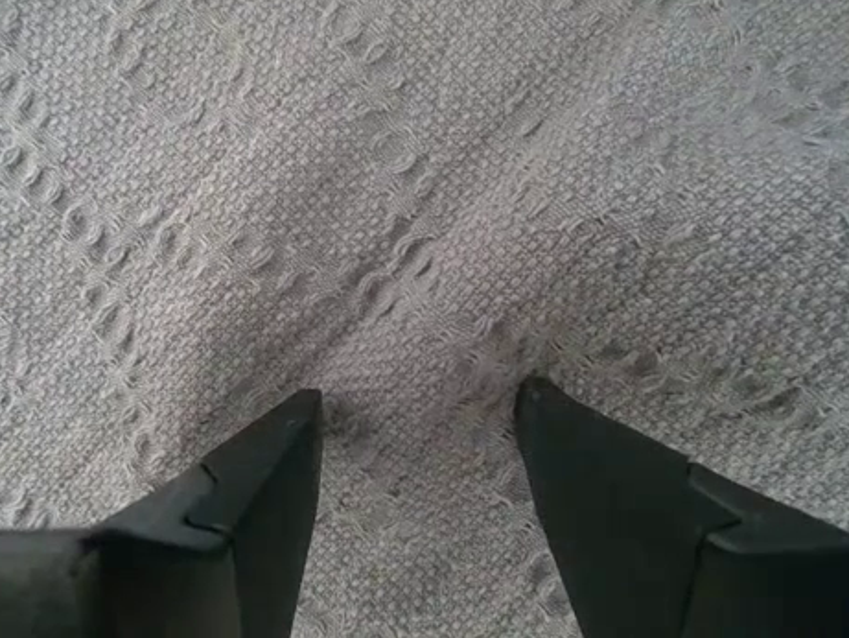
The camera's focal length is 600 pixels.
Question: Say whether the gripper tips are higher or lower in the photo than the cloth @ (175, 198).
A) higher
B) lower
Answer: B

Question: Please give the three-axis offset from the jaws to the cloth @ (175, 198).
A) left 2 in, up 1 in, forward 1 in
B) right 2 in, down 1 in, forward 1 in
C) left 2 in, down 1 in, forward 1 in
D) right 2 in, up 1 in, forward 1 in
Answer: A

